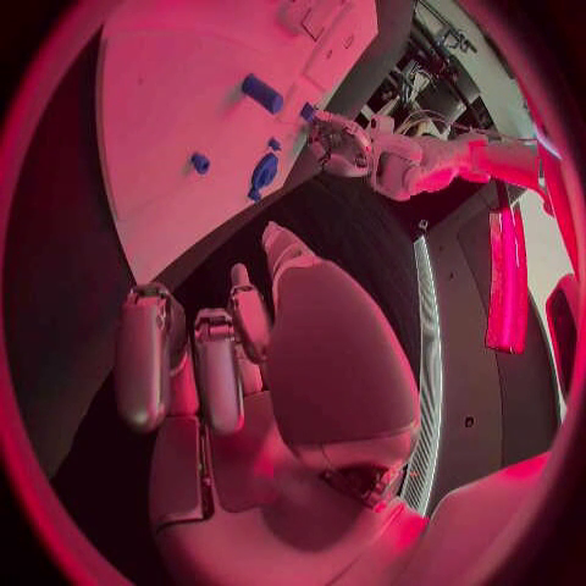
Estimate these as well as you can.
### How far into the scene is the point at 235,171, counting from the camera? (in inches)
Roughly 7.8 inches.

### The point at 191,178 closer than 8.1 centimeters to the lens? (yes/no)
No.

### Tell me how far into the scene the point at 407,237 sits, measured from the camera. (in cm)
Roughly 211.0 centimeters.

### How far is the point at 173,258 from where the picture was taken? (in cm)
Roughly 20.3 centimeters.

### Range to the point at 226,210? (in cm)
Roughly 25.6 centimeters.

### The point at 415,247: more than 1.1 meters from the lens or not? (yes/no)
Yes.

